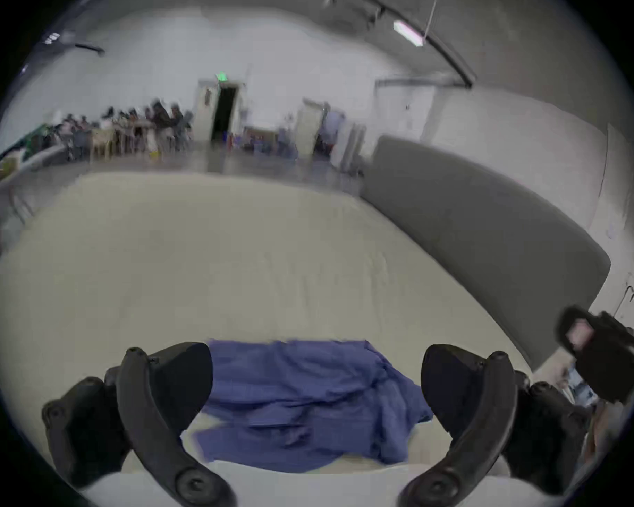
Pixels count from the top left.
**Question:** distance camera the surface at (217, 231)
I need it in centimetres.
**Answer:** 59.7 cm

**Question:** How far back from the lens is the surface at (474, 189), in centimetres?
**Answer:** 62.2 cm

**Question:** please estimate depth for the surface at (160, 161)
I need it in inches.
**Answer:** 124.8 in

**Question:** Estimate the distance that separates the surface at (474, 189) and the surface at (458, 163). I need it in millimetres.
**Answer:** 151 mm

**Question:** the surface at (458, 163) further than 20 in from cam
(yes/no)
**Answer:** Yes

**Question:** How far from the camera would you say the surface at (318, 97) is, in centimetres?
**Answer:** 554.3 cm

